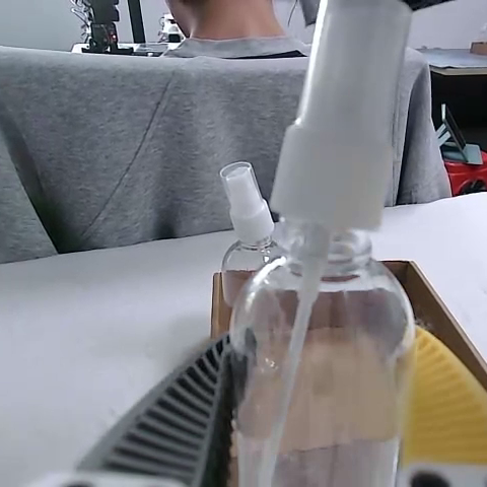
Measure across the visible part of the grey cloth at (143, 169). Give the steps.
Actual size: about 17.6 cm
Edge pixels: (143, 58), (143, 241)
Size in pixels = 241 - 58 = 183 px
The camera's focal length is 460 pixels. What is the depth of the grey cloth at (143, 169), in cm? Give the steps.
Depth = focal length * actual size / size in pixels = 460 * 17.6 / 183 = 44.2 cm
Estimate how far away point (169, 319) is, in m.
0.382
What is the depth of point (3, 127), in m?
0.389
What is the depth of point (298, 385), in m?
0.100
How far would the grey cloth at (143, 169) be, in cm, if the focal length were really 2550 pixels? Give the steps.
Depth = focal length * actual size / size in pixels = 2550 * 17.6 / 183 = 245.2 cm
